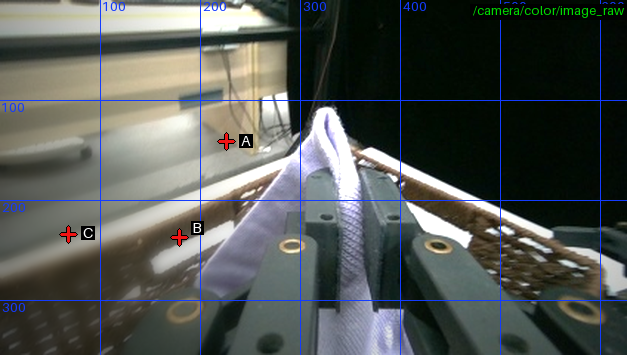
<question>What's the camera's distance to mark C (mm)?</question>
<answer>~1220 millimeters.</answer>
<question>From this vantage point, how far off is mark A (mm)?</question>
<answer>~1939 millimeters.</answer>
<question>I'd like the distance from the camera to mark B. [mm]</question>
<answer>~266 millimeters.</answer>
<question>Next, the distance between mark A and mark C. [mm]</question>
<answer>~938 millimeters.</answer>
